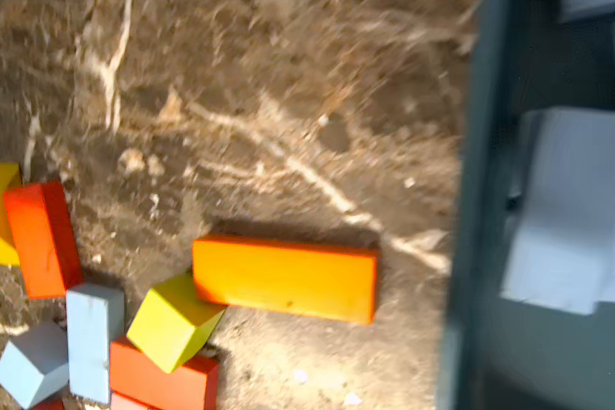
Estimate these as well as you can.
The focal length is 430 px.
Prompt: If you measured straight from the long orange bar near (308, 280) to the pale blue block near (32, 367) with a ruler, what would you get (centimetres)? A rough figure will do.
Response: 17

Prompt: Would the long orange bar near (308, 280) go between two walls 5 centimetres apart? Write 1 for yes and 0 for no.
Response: 1

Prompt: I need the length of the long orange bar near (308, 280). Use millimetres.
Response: 89

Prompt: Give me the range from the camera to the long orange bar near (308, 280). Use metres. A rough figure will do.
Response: 0.19

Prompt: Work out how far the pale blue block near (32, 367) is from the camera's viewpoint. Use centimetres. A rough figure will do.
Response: 24

